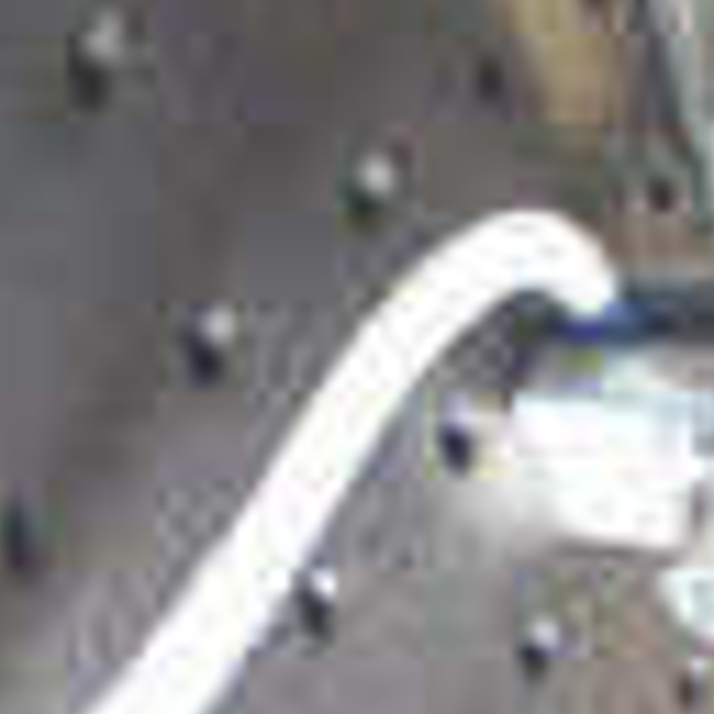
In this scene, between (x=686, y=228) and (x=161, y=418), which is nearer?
(x=161, y=418)

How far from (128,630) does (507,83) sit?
70 mm

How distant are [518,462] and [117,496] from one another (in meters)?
0.055

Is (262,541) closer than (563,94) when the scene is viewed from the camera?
Yes

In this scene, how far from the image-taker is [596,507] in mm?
143

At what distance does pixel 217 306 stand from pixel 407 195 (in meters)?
0.028

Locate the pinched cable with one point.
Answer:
(239, 574)

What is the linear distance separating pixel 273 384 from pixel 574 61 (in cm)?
5.8

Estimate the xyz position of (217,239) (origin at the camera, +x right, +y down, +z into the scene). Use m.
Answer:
(-0.014, -0.009, 0.119)

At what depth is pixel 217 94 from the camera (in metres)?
0.120

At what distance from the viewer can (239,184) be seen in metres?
0.121

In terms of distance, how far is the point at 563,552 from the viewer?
0.150 meters

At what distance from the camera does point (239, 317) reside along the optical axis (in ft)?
0.396

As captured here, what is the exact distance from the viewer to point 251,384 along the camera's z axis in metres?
0.121

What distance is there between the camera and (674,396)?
12.4 cm

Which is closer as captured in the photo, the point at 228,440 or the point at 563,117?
the point at 228,440

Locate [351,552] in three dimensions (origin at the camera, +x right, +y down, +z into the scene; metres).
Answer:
(-0.001, 0.016, 0.129)

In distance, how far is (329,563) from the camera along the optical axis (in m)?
0.127
